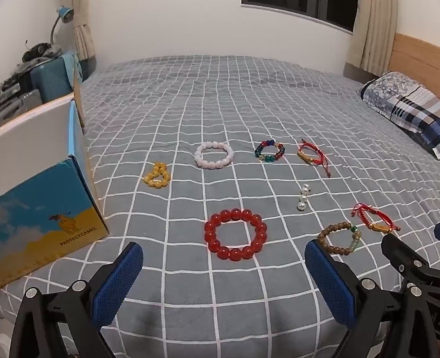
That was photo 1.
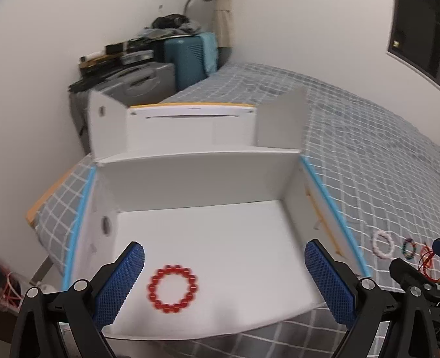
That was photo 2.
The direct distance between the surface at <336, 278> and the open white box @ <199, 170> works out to 26.1 centimeters.
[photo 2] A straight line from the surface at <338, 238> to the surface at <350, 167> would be 40.1 centimeters long.
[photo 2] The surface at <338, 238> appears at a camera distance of 22.4 centimeters.
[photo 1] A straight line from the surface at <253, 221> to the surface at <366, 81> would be 152.9 centimeters long.
